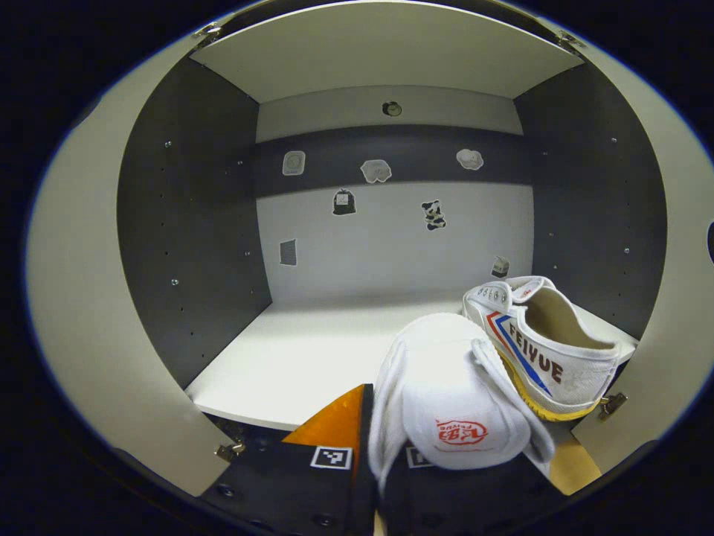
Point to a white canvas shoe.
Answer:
[450,393]

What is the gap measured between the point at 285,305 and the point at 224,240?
18.1cm

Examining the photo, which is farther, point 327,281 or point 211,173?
point 327,281

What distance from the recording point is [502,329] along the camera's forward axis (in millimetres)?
171

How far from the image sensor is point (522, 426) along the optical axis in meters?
0.06

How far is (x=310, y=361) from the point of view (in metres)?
0.24

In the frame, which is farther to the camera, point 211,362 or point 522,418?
point 211,362

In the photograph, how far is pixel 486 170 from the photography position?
13.52 inches

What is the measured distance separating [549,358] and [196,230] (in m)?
0.36

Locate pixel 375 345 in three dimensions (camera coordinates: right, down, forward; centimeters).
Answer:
(2.1, 10.2, 26.2)

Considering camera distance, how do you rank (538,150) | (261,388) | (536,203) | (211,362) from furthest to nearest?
(536,203) > (538,150) > (211,362) > (261,388)

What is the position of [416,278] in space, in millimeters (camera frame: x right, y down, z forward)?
(105, 20, 412)

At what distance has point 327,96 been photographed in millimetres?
320

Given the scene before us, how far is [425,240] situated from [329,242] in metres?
0.16

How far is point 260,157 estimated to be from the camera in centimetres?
36.4

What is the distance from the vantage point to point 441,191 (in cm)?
36.4

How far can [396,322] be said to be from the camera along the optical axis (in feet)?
1.03

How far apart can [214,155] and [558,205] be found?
533mm
